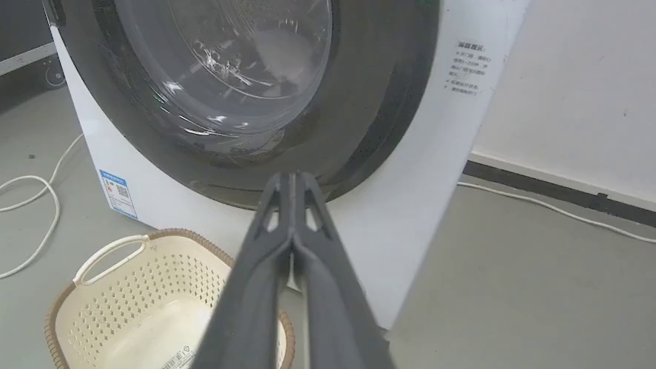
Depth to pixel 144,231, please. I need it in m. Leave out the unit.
0.726
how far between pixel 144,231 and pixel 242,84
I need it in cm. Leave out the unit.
44.5
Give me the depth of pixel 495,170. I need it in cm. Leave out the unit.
97.9
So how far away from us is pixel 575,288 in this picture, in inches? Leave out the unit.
30.5
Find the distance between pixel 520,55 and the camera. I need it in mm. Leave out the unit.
815
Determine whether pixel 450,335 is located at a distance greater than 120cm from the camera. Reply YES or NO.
NO.
